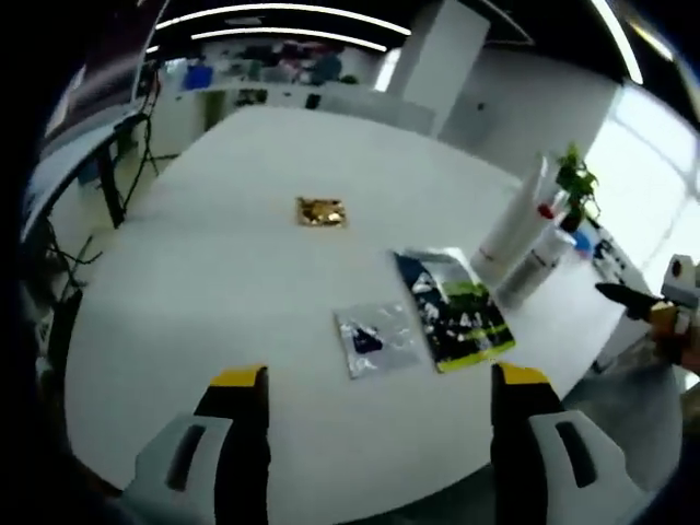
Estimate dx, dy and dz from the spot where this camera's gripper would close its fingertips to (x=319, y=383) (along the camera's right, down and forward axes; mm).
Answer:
(-35, 32, 25)

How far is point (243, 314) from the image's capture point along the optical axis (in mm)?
165

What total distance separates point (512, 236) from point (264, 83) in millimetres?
2432

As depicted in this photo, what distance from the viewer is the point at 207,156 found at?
1.045 feet

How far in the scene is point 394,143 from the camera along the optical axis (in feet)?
2.21

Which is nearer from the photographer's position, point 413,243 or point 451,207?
point 413,243

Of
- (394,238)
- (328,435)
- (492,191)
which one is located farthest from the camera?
(492,191)

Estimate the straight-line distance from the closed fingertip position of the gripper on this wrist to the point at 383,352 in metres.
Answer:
0.06

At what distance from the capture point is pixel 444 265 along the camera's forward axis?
0.924 feet

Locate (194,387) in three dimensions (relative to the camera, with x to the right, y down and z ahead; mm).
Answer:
(-125, 83, 110)

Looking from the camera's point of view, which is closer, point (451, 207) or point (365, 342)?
point (365, 342)

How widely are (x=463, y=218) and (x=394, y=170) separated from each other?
0.615 ft

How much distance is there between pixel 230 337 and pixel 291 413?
7.3cm

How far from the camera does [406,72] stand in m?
1.88

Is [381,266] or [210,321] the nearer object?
[210,321]

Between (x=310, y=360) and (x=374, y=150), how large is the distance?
550 mm

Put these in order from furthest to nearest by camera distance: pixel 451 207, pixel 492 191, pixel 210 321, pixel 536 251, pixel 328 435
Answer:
pixel 492 191, pixel 451 207, pixel 536 251, pixel 210 321, pixel 328 435

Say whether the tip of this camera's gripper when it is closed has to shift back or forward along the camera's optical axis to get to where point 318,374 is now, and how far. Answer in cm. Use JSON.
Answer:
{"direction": "forward", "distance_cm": 2.9}

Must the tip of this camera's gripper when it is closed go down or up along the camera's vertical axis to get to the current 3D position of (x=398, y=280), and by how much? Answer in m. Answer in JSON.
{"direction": "up", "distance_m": 0.038}

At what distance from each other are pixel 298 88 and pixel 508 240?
7.322 ft

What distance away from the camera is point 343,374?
16.0 centimetres

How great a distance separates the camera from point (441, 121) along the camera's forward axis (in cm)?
234.9

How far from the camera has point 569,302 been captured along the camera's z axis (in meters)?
0.35

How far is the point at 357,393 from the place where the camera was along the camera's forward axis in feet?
0.50

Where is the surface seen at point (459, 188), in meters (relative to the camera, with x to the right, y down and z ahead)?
(0.227, -0.209, 0.548)

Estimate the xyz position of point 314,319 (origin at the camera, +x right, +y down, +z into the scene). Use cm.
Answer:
(-4.8, 4.2, 18.4)

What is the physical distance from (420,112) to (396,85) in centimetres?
94.0
